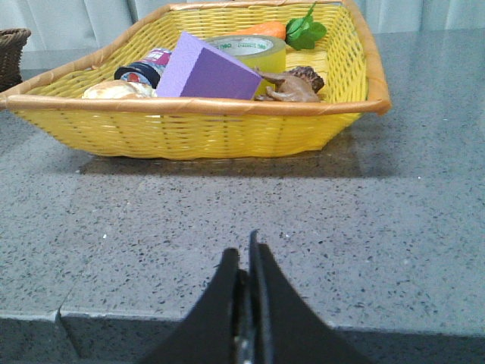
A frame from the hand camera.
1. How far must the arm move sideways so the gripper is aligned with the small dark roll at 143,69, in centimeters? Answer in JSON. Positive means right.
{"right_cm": -10.6}
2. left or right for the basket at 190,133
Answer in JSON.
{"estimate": "left"}
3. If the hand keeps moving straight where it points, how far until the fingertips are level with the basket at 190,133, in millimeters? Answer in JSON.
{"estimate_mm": 168}
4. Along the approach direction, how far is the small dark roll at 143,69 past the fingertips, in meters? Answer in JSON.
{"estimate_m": 0.306}
